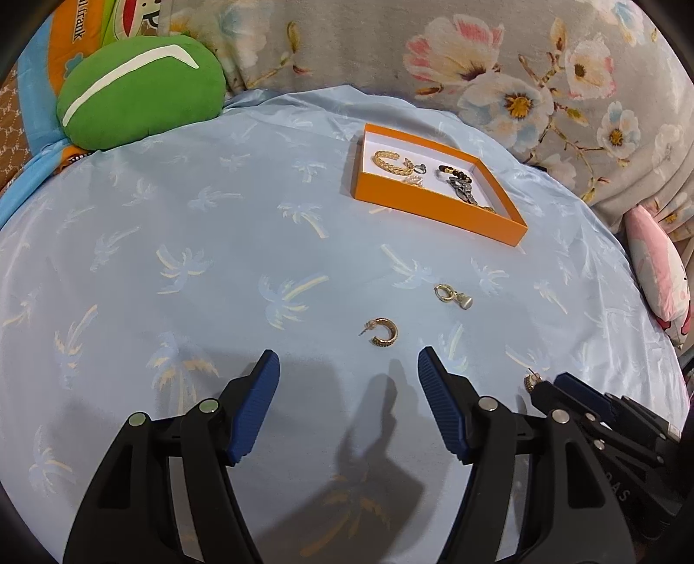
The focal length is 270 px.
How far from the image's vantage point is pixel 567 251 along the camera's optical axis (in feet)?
1.06

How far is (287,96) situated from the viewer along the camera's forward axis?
1.389 feet

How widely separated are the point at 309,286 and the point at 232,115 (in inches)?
14.11

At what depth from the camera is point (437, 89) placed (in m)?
0.41

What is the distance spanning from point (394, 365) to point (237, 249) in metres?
0.13

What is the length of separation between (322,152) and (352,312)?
252 millimetres

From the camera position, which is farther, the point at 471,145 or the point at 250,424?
the point at 471,145

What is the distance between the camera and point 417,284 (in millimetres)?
192

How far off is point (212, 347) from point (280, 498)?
0.08m

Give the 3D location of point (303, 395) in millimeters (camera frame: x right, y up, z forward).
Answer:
(-21, -55, 121)

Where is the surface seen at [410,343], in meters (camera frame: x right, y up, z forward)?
(0.038, -0.037, 0.155)

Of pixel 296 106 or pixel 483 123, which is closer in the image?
pixel 296 106

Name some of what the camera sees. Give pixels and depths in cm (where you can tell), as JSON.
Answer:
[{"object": "orange jewelry tray", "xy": [438, 208], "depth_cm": 25.5}, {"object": "charm earring", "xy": [452, 296], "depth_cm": 18.8}, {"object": "pale blue palm-print cloth", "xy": [182, 243], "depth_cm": 16.9}, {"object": "gold hoop earring", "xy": [383, 332]}]

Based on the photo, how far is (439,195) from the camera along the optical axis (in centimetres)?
24.3

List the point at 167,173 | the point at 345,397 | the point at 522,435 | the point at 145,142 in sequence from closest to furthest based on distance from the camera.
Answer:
1. the point at 522,435
2. the point at 345,397
3. the point at 167,173
4. the point at 145,142

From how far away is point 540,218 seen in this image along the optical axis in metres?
0.36

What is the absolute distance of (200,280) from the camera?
152 millimetres

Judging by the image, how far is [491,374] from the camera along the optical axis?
0.491 feet
